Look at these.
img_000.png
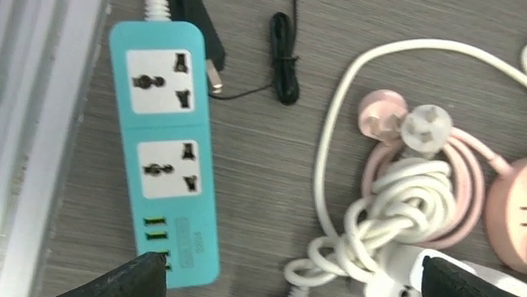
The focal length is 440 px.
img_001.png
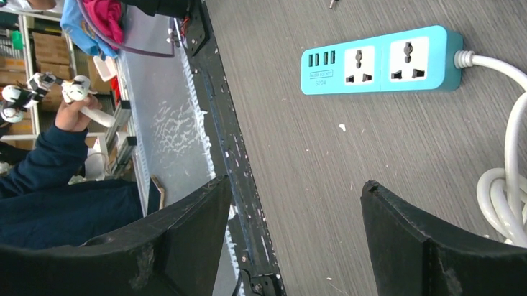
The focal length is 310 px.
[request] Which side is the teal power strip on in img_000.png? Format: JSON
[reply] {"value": "left"}
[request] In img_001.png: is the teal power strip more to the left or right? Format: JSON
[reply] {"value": "right"}
